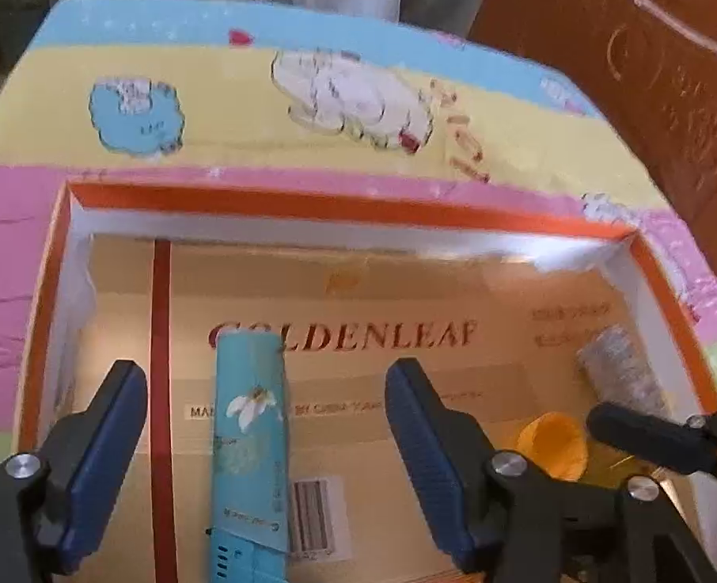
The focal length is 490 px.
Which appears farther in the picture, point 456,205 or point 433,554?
point 456,205

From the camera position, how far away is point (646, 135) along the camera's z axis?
625 mm

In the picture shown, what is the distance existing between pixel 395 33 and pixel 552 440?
368mm

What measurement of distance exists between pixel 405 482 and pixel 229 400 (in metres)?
0.066

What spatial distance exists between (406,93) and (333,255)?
7.08 inches

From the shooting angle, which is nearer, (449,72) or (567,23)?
(449,72)

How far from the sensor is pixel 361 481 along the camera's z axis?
0.496 ft

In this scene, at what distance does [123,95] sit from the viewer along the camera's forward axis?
23.3 cm

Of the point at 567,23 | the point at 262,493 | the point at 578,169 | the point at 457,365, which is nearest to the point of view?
the point at 262,493

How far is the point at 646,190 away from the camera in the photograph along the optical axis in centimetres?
38.8

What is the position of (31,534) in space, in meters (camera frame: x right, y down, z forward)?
(-0.048, 0.040, 0.056)

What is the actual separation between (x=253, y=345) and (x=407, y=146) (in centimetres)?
17.9

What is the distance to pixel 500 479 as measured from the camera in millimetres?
78

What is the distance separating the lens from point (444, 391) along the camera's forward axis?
0.184m

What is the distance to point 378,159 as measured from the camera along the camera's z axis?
265 millimetres

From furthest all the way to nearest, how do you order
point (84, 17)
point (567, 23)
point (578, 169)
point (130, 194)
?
point (567, 23) > point (578, 169) > point (84, 17) > point (130, 194)

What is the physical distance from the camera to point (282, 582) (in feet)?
0.378

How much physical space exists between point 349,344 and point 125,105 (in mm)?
178

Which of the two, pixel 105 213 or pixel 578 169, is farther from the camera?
pixel 578 169

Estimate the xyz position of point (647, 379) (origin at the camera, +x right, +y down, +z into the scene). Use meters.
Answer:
(0.139, 0.044, 0.200)

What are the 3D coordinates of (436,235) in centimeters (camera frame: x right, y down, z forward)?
(3.5, -2.4, 21.5)

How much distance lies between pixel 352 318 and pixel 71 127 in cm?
17.2

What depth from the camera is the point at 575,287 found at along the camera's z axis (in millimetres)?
251
